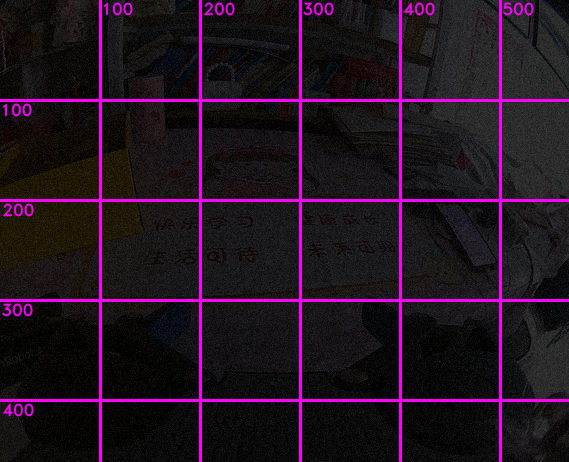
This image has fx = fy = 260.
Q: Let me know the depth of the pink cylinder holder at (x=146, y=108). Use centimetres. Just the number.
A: 51.5
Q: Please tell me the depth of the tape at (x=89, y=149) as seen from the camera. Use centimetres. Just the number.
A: 34.4
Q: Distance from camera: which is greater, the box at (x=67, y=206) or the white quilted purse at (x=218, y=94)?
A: white quilted purse
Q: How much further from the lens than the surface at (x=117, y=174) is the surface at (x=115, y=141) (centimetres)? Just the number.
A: 14.1
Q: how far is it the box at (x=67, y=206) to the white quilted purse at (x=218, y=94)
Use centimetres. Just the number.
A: 54.2
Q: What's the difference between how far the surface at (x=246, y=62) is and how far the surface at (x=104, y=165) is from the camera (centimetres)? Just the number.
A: 40.4
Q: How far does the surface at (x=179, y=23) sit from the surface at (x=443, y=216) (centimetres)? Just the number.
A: 83.5
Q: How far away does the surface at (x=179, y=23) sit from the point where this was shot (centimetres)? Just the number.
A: 54.8
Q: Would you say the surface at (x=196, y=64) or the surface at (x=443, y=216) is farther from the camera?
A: surface at (x=196, y=64)
